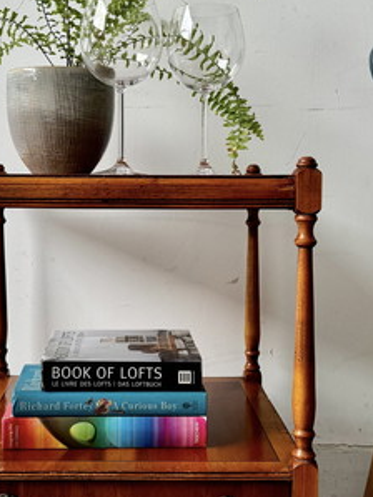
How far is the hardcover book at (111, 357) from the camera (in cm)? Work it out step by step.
Opposite edges: (40, 362), (201, 360)
True span: about 19.6 cm
Span in the image = sqrt((201 - 40)^2 + (362 - 360)^2) = 161 px
Focal length: about 830 px
Depth = focal length * true span / span in the image = 830 * 19.6 / 161 = 101.0 cm
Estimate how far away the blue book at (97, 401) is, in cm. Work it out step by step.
Opposite edges: (11, 390), (206, 391)
True span: about 23.6 cm
Span in the image = sqrt((206 - 11)^2 + (391 - 390)^2) = 195 px
Depth = focal length * true span / span in the image = 830 * 23.6 / 195 = 100.5 cm
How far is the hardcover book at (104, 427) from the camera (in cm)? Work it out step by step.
Opposite edges: (1, 428), (207, 428)
True span: about 25.0 cm
Span in the image = 207 - 1 = 206 px
Depth = focal length * true span / span in the image = 830 * 25.0 / 206 = 100.7 cm
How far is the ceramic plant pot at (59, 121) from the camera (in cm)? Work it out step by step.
Opposite edges: (59, 65), (59, 176)
True span: about 14.0 cm
Span in the image = 176 - 65 = 111 px
Depth = focal length * true span / span in the image = 830 * 14.0 / 111 = 104.7 cm
